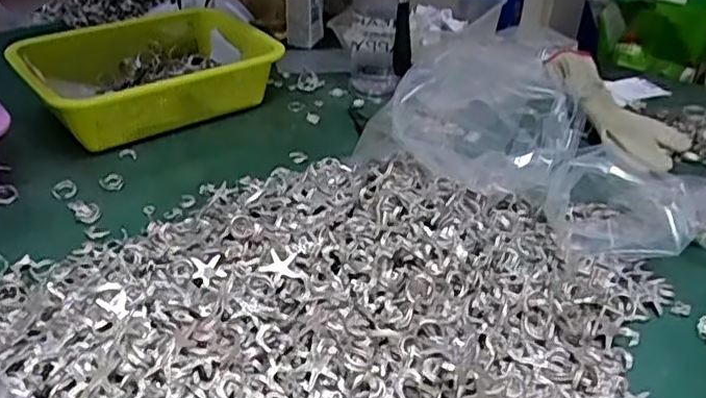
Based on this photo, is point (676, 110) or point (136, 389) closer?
point (136, 389)

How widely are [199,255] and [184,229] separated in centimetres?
6.5

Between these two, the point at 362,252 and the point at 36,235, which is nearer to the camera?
the point at 362,252

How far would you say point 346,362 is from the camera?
1.359 feet

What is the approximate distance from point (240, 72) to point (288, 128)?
8.3 centimetres

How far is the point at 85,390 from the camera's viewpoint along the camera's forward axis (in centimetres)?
39.2

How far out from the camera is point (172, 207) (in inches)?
23.94

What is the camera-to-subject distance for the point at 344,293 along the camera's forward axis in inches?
18.15

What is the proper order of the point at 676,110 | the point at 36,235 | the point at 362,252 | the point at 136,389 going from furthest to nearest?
the point at 676,110, the point at 36,235, the point at 362,252, the point at 136,389

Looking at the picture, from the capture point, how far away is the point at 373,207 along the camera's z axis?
529 millimetres

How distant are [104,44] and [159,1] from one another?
314 millimetres

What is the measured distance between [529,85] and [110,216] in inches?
15.14

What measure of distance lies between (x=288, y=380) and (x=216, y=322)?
6.2 centimetres

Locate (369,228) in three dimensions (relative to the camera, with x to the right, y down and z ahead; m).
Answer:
(0.012, 0.023, 0.507)

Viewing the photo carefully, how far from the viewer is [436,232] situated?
502 mm

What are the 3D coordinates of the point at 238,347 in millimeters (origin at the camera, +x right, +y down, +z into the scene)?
(-72, 94, 416)

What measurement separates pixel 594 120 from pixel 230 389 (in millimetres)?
517

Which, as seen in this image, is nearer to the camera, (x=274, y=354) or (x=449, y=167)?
(x=274, y=354)

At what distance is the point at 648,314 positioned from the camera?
0.508 m

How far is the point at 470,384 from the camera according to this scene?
393 mm

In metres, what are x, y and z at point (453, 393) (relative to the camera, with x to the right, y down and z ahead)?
(0.060, 0.117, 0.395)

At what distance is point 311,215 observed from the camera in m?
0.527

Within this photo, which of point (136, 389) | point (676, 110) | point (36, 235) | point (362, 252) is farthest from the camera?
point (676, 110)
